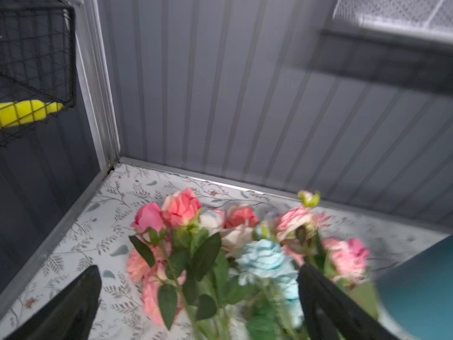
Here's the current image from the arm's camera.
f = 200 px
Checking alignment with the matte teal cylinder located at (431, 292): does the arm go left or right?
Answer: Right
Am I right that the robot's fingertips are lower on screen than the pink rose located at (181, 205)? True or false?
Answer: True
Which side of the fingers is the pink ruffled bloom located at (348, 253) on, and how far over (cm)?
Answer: Right by 22.9 centimeters
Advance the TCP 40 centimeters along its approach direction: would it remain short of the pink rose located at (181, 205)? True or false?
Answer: False
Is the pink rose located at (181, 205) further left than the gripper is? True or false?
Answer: True
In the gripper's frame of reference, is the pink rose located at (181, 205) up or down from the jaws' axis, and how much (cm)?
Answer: Down by 11.5 centimeters
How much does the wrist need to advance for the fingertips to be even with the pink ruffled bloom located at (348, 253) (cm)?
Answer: 14.8 centimeters
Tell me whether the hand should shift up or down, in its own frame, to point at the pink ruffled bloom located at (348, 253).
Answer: Down
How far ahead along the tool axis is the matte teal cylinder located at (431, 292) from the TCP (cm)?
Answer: 10.7 centimeters
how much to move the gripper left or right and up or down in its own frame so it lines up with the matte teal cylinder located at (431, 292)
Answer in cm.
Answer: Right by 32.7 centimeters, then down by 18.9 centimeters
